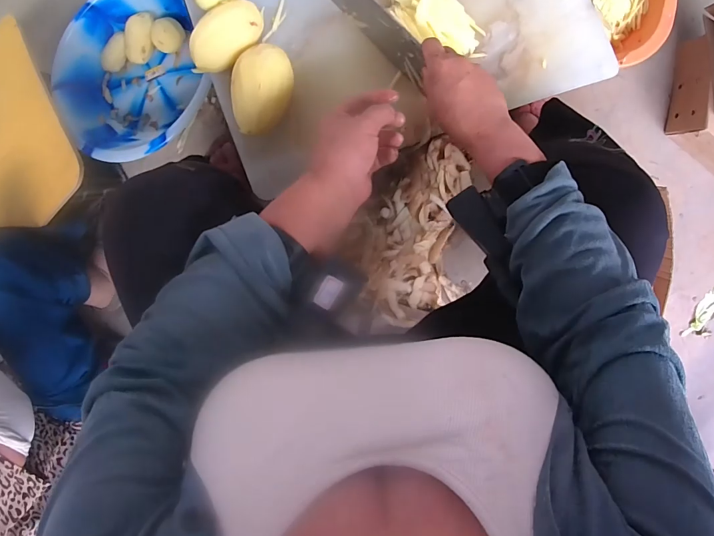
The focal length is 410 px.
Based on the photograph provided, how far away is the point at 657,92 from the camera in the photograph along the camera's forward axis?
2.392ft

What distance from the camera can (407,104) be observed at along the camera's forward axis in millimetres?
480

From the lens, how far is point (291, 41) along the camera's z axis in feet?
1.50

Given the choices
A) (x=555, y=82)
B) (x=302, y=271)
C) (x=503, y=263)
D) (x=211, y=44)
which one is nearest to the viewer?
(x=302, y=271)

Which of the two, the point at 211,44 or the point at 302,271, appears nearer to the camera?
the point at 302,271

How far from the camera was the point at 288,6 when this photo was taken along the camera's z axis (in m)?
0.45

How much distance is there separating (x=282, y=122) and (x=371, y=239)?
0.30 m

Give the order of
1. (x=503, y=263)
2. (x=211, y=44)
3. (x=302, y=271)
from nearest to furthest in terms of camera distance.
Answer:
(x=302, y=271) → (x=503, y=263) → (x=211, y=44)

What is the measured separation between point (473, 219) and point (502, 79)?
9.37 inches

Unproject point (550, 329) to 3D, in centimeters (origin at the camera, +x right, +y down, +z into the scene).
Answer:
(15.9, 5.3, 30.9)

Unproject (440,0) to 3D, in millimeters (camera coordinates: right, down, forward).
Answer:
(106, -332, 424)

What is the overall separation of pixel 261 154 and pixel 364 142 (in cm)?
20.0

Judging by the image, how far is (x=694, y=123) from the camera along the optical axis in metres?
0.62

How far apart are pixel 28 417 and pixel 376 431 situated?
0.46m

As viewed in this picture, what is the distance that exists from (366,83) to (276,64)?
11.3 cm

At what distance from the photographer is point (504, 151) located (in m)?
0.33

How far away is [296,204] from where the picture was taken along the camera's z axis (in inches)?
12.60

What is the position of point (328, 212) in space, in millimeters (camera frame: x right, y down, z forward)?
(-23, -44, 325)

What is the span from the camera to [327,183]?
0.32 meters

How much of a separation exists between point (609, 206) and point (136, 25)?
86.5 centimetres

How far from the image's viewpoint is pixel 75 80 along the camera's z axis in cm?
59.5

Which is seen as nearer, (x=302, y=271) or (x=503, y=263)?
(x=302, y=271)
